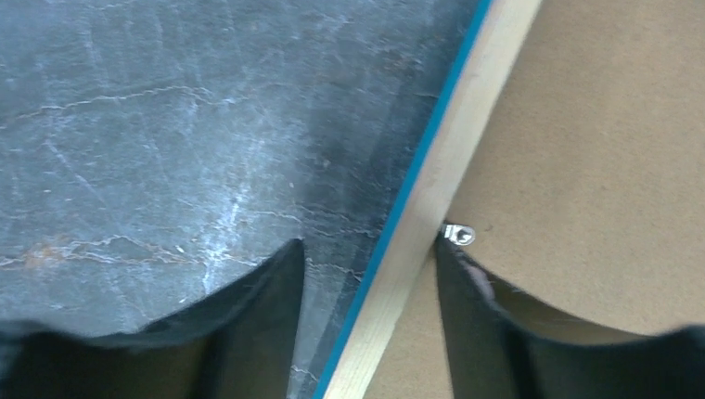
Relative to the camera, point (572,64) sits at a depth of 14 cm.
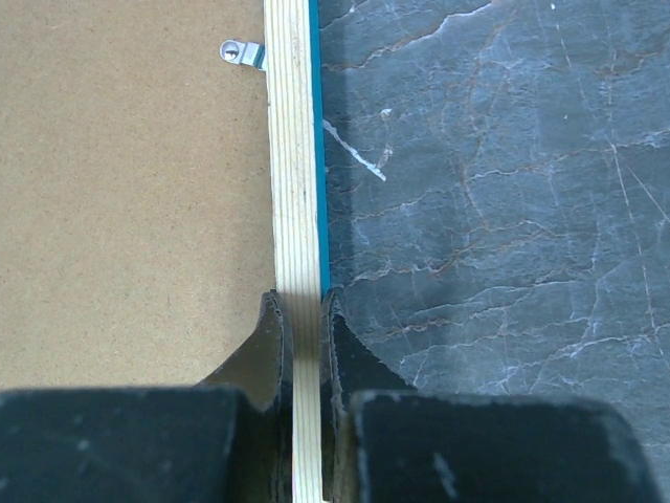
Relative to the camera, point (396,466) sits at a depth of 3 cm.
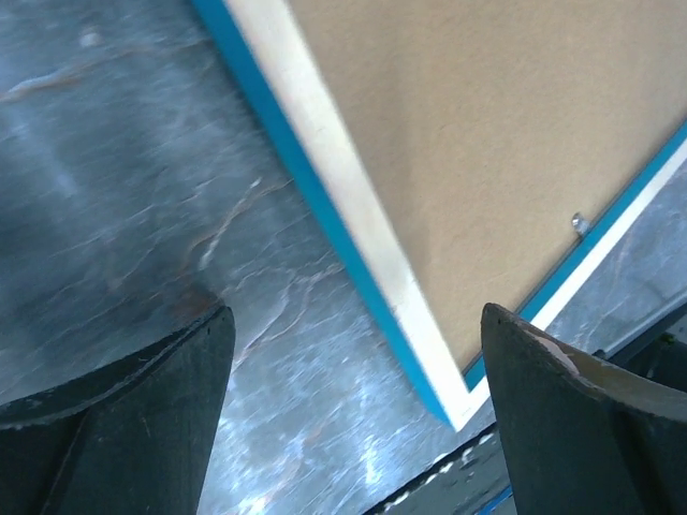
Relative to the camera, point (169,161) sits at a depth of 13 cm.
